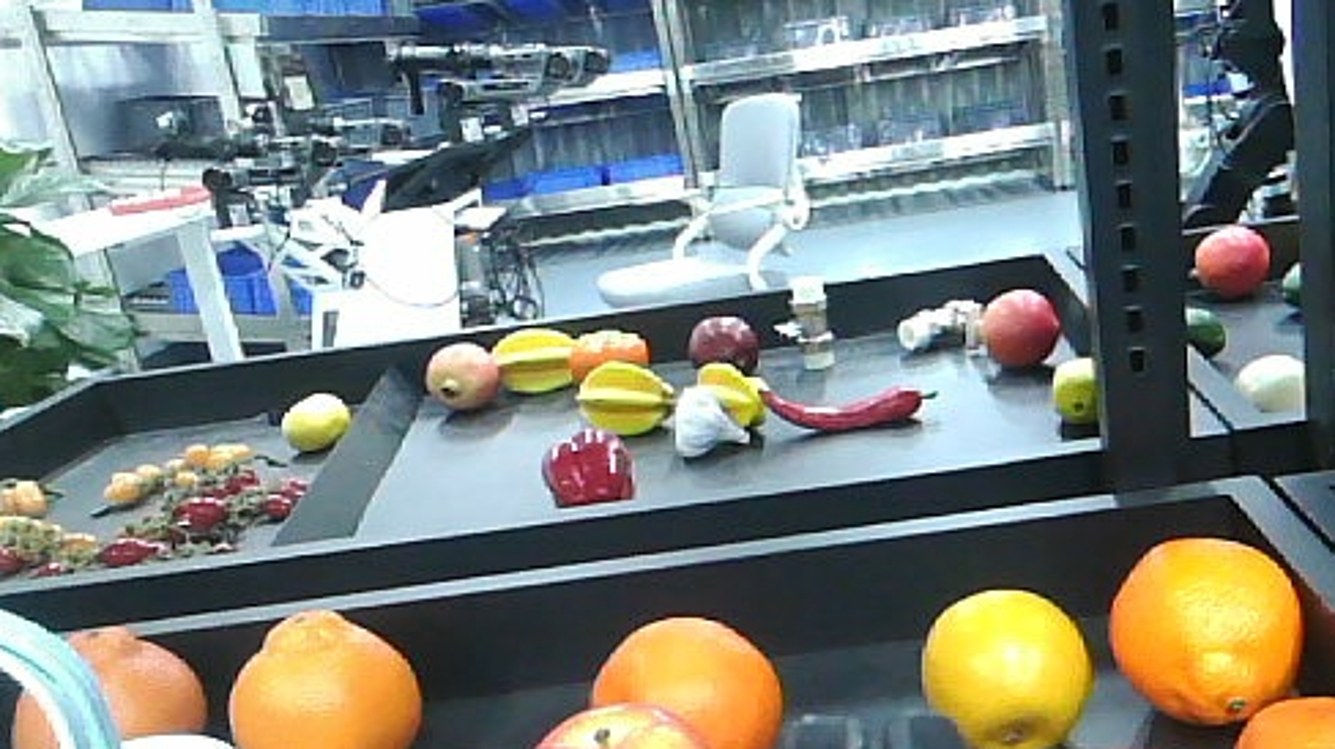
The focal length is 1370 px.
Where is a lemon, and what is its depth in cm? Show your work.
Pixel: (1008, 665)
Opposite edges: (946, 609), (1068, 731)
Size in the image = sqrt((1068 - 946)^2 + (731 - 609)^2) = 173 px
Real size: about 8.4 cm
Depth = focal length * real size / size in the image = 1370 * 8.4 / 173 = 66.5 cm
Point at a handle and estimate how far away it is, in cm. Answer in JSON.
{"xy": [53, 657], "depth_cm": 36.5}
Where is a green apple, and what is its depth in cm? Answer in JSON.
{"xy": [1068, 386], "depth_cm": 116.0}
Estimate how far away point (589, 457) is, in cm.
106.9
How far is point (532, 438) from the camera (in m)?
1.375
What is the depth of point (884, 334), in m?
1.551
